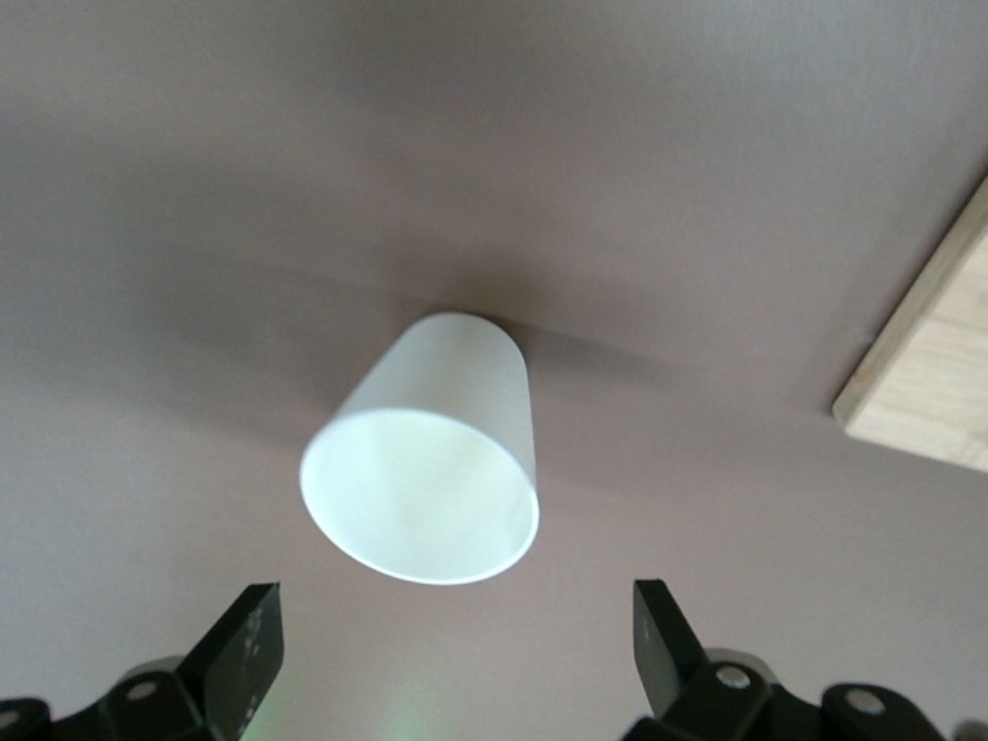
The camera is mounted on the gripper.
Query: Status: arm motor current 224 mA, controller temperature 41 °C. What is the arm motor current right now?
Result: 224 mA
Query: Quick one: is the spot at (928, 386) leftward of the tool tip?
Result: nope
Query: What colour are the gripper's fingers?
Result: Black
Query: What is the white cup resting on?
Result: The white cup is resting on a plain greyish surface.
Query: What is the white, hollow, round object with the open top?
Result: A cup
